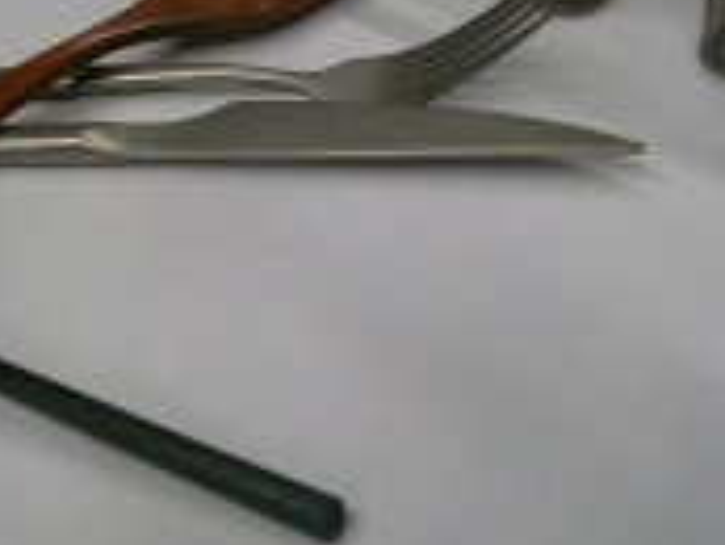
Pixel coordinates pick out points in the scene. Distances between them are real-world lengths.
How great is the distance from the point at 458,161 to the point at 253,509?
9.1 cm

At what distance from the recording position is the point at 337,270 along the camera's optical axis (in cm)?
18.6

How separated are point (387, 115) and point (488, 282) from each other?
0.052 meters

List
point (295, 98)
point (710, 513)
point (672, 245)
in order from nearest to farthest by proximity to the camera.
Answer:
point (710, 513), point (672, 245), point (295, 98)

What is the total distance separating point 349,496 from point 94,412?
5.1 cm

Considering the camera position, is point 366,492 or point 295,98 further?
point 295,98

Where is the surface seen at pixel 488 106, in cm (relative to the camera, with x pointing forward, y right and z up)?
(21.5, 2.9, 3.9)

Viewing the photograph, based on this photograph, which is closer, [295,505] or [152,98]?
[295,505]

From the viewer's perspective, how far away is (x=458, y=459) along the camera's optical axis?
6.07 inches

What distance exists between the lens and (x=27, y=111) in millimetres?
237

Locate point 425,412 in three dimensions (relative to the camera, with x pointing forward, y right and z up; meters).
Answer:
(0.161, 0.011, -0.025)

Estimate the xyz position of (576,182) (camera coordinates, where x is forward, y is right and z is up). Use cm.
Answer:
(19.4, 4.4, 1.9)

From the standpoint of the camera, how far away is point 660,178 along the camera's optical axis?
0.630 ft

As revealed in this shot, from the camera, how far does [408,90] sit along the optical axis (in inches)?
8.58

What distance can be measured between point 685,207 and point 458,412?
0.216 feet

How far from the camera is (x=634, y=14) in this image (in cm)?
23.0

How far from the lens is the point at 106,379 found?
0.175 metres

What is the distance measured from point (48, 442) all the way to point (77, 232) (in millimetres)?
56

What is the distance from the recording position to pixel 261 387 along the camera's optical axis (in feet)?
0.554

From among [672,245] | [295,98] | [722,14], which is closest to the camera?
[672,245]

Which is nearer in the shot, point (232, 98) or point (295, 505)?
point (295, 505)

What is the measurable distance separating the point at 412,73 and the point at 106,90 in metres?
0.081

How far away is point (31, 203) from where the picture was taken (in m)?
0.212
